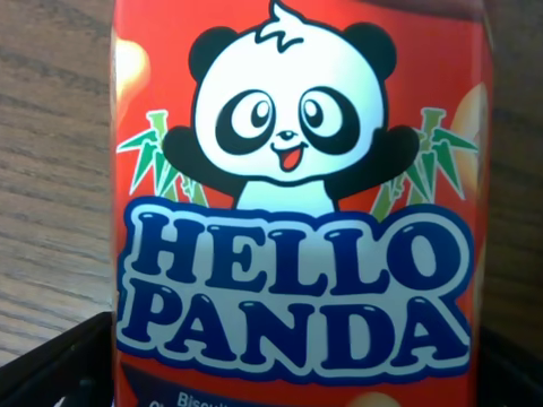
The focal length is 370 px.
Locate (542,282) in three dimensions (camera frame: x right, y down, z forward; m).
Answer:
(0.072, 0.021, 0.094)

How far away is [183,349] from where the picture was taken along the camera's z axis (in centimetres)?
6.7

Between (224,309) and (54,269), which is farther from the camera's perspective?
(54,269)

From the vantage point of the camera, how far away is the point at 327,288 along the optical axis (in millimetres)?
64

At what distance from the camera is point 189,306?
6.7cm

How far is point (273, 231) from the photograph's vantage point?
0.214ft

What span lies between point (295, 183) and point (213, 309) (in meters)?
0.027

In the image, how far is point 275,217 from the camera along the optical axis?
0.214 feet

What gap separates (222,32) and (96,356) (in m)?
0.074

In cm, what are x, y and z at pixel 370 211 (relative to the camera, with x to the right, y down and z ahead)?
(1.7, 0.1, 6.3)

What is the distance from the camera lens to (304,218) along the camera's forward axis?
65 millimetres

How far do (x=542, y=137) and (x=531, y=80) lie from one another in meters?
0.015

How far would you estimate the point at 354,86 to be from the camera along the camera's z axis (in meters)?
0.063

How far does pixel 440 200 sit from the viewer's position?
0.205 ft

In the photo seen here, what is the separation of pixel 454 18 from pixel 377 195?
3.3cm

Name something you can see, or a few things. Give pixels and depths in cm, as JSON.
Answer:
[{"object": "Hello Panda pack", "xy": [294, 226], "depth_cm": 6.5}]

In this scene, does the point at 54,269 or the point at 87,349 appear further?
the point at 54,269
